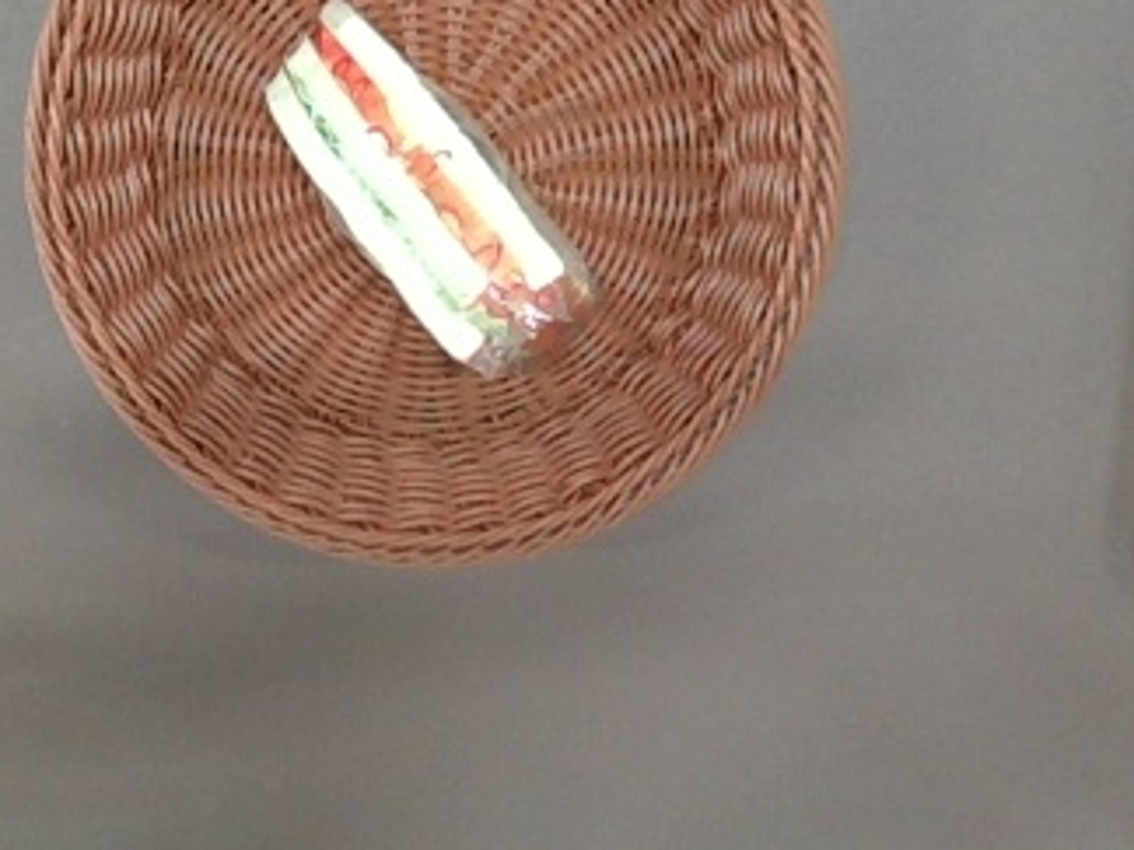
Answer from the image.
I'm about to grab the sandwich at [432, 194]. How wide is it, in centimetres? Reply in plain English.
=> The estimated width of the sandwich at [432, 194] is 5.2 centimetres.
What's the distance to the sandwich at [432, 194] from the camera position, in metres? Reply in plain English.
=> Seen from the camera, the sandwich at [432, 194] lies at a depth of 0.447 metres.
